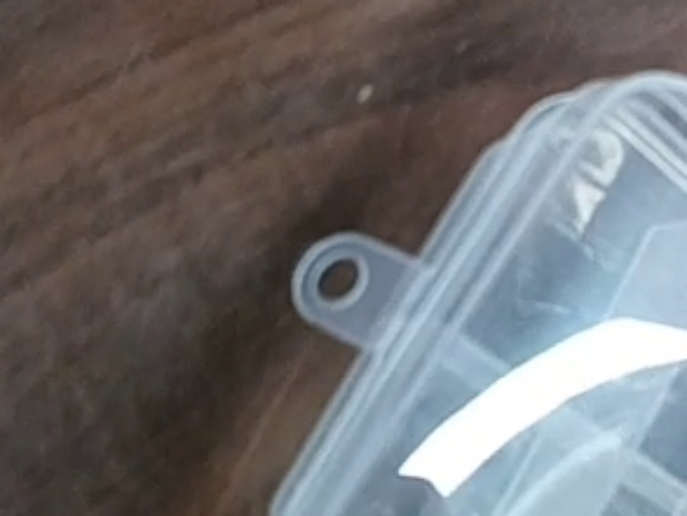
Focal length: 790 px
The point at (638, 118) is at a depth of 10 cm.
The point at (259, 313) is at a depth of 9 cm.
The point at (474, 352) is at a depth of 9 cm.
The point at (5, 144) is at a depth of 8 cm.
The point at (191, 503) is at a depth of 8 cm.
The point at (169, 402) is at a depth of 8 cm.
